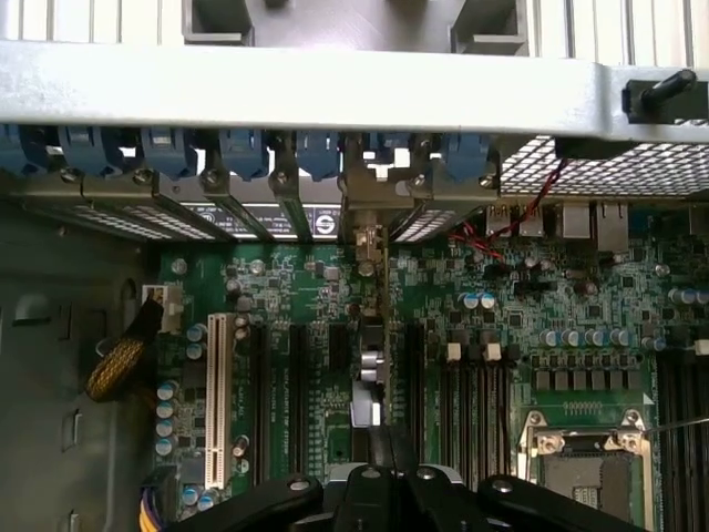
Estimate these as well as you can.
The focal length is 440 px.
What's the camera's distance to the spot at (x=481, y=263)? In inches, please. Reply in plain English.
The depth of the spot at (x=481, y=263) is 9.5 in.

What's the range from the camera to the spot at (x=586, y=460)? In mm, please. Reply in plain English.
The camera sees the spot at (x=586, y=460) at a depth of 236 mm.

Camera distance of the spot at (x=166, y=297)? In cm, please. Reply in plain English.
Seen from the camera, the spot at (x=166, y=297) lies at a depth of 20.9 cm.

